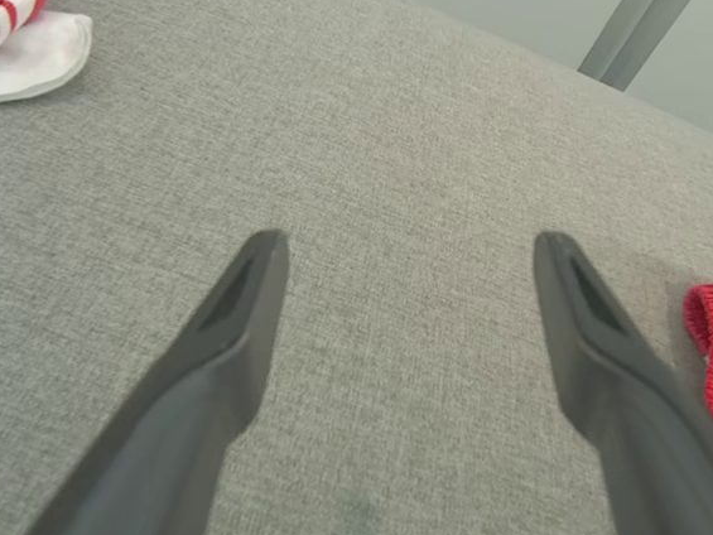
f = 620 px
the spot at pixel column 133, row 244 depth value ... 17.4 cm.
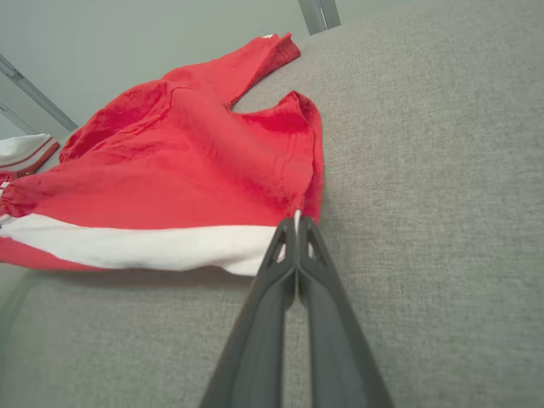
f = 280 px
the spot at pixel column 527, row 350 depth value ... 8.6 cm.
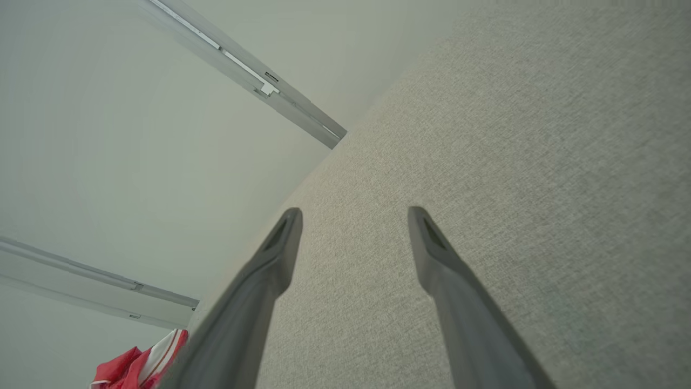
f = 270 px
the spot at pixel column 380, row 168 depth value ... 27.4 cm.
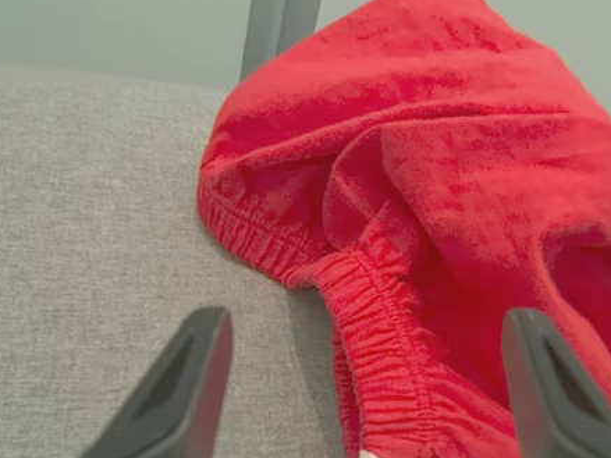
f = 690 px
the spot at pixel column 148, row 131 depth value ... 31.0 cm.
